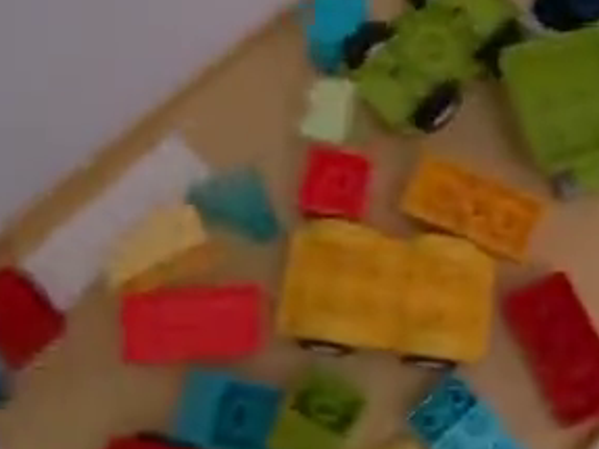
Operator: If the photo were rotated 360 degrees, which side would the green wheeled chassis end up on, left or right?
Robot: right
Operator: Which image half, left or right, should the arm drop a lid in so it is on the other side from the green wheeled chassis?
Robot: left
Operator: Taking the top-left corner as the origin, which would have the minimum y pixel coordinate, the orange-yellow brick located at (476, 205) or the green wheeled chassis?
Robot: the green wheeled chassis
